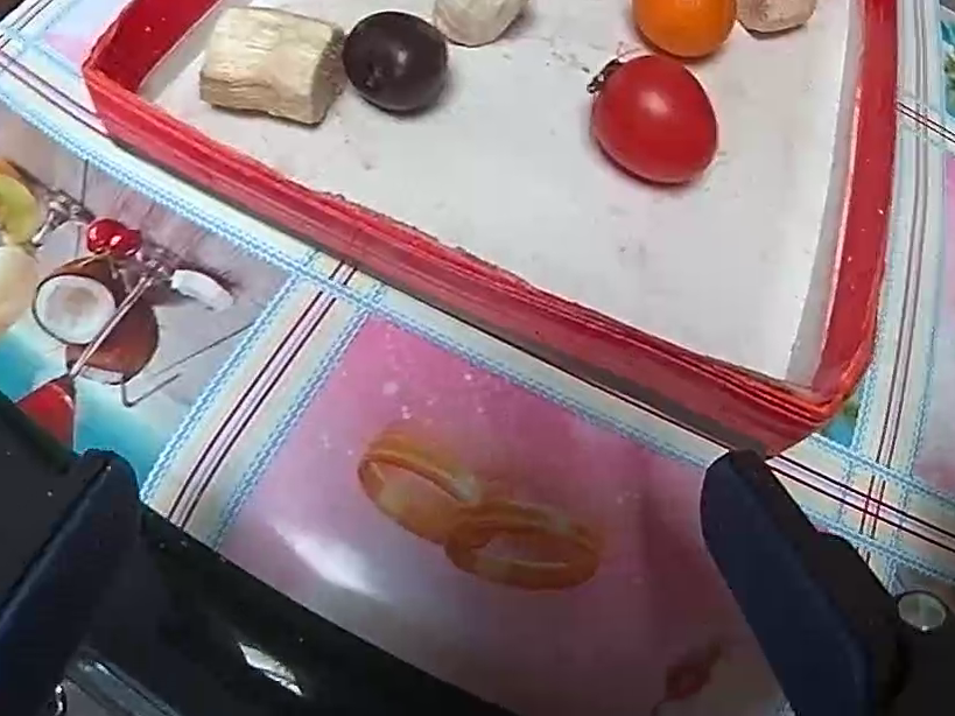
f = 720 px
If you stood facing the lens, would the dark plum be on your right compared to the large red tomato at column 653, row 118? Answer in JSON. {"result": "yes"}
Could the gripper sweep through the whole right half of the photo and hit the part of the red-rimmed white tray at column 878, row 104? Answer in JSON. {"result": "yes"}
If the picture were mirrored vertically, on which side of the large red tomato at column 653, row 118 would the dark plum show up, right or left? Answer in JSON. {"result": "left"}
